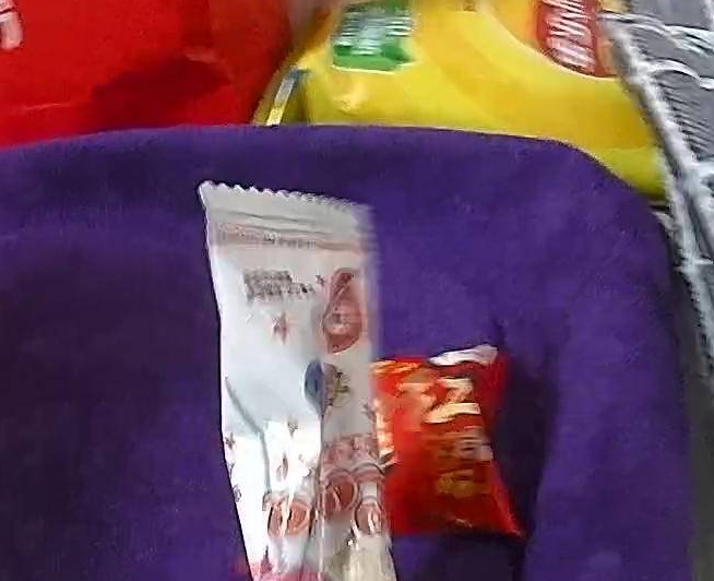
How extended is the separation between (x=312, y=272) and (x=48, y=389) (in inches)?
4.84

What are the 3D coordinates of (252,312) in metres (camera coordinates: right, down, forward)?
(-0.014, 0.003, 0.093)

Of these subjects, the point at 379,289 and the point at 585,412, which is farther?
the point at 379,289

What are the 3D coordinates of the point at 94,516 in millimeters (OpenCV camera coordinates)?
(-67, 55, 156)

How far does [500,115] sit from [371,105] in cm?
4.1

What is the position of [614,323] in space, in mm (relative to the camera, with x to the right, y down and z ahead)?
(59, 6, 147)

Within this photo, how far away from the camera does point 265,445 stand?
93 mm

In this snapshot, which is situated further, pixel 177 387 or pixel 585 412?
pixel 177 387

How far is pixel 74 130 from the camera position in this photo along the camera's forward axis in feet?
0.72

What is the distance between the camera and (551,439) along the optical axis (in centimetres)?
14.3

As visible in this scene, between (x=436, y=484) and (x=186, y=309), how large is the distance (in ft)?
0.33

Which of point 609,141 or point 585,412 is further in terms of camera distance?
point 609,141

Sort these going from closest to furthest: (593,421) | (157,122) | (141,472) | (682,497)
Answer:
(682,497) < (593,421) < (141,472) < (157,122)

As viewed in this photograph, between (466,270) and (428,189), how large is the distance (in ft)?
0.09

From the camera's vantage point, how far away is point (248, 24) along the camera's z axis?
22.2 cm

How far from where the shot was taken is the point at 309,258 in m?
0.10

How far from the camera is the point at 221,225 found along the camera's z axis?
0.09 m

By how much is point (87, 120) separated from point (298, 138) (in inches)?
2.96

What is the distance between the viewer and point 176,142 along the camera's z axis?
8.33 inches

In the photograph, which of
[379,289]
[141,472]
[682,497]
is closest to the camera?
[682,497]

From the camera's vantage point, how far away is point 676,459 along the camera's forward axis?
0.12 meters

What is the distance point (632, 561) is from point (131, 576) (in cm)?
11.3

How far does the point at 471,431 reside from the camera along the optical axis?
13.7 cm
